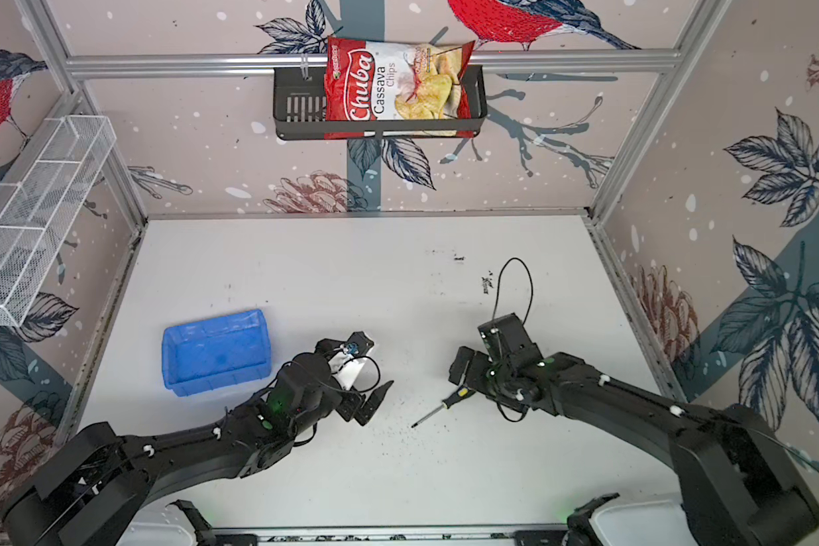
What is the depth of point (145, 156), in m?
1.14
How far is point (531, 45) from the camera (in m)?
0.95
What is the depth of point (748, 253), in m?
0.80
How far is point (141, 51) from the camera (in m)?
0.97
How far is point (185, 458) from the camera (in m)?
0.52
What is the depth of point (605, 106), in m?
1.05
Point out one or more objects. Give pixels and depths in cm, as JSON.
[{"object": "red cassava chips bag", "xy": [366, 79], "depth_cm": 89.0}, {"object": "white wire mesh shelf", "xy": [6, 272], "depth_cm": 72.6}]
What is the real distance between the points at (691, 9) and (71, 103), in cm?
118.9
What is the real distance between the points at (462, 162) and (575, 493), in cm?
73.2
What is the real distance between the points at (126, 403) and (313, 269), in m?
0.47
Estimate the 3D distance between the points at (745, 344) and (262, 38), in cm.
102.1
